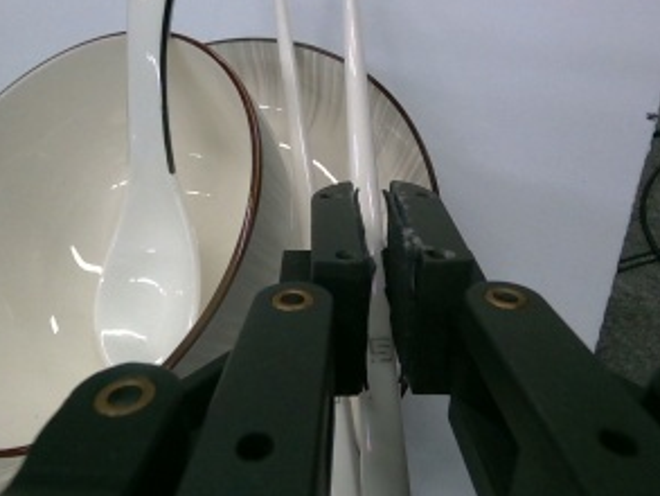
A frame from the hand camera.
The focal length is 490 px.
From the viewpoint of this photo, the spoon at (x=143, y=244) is 0.156 metres away.
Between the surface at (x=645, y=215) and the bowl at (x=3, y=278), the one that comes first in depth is the bowl at (x=3, y=278).
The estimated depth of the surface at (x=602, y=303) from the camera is 0.146 metres.
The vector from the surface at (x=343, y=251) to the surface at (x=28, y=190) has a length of 0.128 metres.
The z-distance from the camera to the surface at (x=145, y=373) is 0.064 metres.
